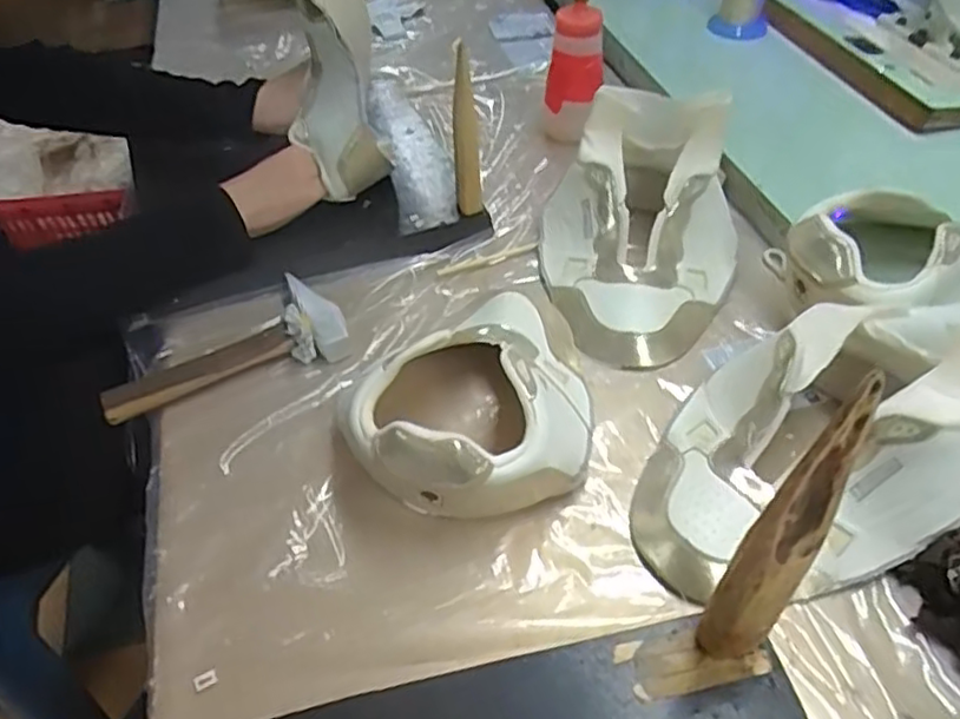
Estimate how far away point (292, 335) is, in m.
0.573
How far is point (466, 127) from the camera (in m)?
0.632
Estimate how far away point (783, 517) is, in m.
0.318
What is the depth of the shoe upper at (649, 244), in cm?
61.1
